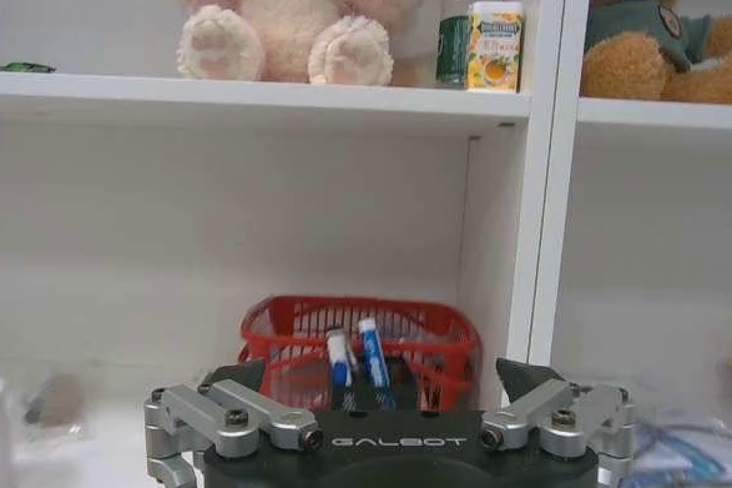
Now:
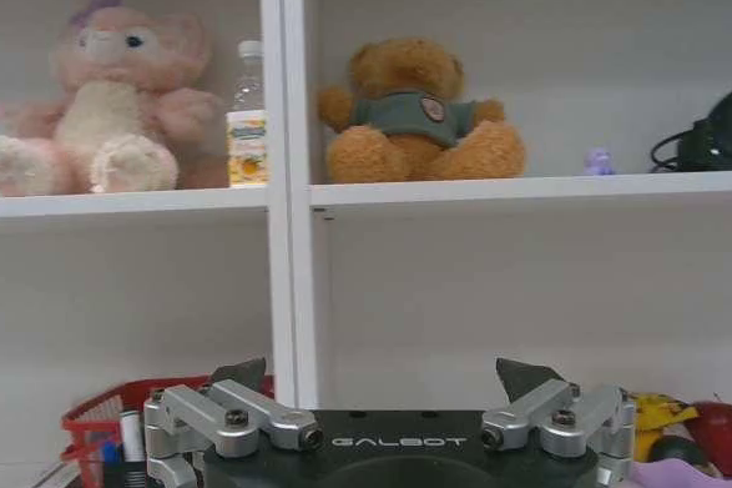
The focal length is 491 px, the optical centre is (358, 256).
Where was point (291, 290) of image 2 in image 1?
[540, 215]
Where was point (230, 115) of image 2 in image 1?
[475, 6]
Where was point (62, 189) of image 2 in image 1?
[261, 76]
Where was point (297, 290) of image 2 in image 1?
[548, 215]
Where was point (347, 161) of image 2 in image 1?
[620, 73]
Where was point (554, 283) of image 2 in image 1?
[730, 231]
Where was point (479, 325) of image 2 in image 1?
[642, 267]
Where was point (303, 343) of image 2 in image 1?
[547, 274]
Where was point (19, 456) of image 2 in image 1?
[151, 360]
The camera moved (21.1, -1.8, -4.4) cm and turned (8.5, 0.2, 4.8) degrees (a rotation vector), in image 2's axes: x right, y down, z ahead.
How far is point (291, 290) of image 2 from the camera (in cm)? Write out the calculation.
Same point in image 1: (540, 215)
Lens distortion: small
Corrected for the turn = (540, 215) rotated by (-8.5, -0.2, -4.8) degrees = (536, 273)
Shift in x = 536 - 291 = 245 px
Pixels from centre = 536 - 358 = 178 px
Depth = (focal length * move right - pixels from centre * move ahead) / shift = (491 * 21.1 - 178 * (-4.4)) / 245 = (10360.1 - (-783.2)) / 245 = 11143.3 / 245 = 45.5 cm
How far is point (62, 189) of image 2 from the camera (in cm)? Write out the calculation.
Same point in image 1: (261, 76)
Lens distortion: small
Corrected for the turn = (261, 76) rotated by (-8.5, -0.2, -4.8) degrees = (252, 163)
Shift in x = 252 - 62 = 190 px
Pixels from centre = 252 - 358 = -106 px
Depth = (focal length * move right - pixels from centre * move ahead) / shift = (491 * 21.1 - (-106) * (-4.4)) / 190 = (10360.1 - 466.4) / 190 = 9893.7 / 190 = 52.1 cm
